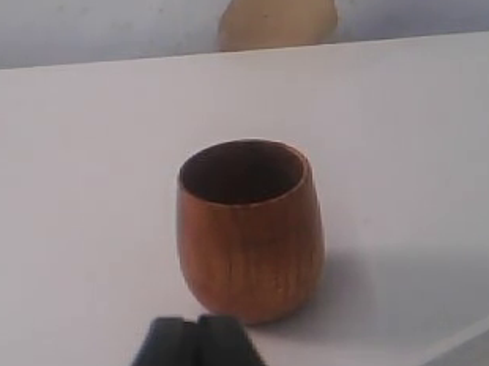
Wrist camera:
the wooden cup at (250, 215) est. width - 2.8 inches
range to the wooden cup at (250, 215) - 14.1 inches
